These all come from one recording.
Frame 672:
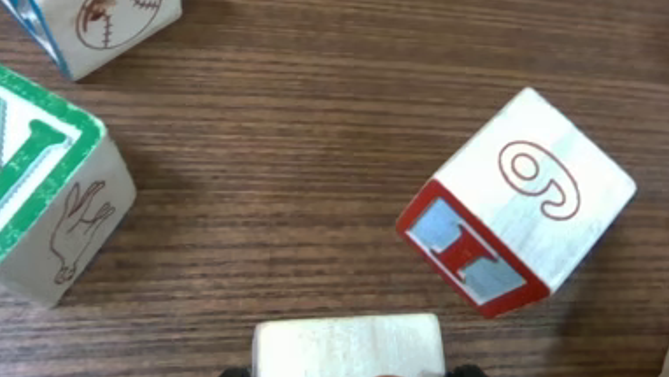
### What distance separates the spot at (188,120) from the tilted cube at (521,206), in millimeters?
76 millimeters.

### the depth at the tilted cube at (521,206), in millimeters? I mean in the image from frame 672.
101 millimeters.

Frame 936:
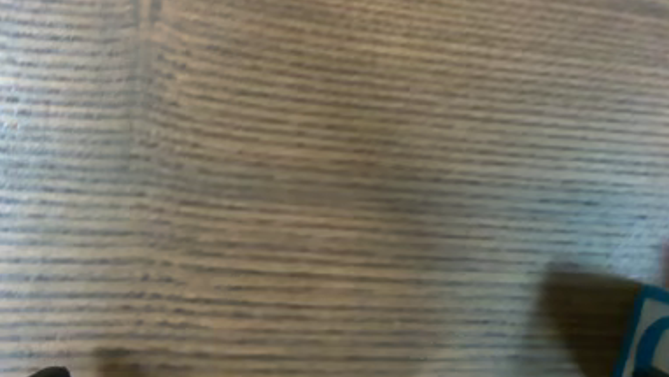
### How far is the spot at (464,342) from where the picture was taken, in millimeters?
120 millimeters.

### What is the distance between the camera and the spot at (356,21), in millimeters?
113 millimeters.

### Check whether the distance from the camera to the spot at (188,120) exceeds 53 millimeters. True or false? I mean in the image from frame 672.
True.

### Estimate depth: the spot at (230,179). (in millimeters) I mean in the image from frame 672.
127 millimeters.

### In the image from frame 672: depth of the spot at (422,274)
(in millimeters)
125 millimeters.

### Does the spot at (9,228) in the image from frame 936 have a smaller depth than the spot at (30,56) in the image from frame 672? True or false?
True.

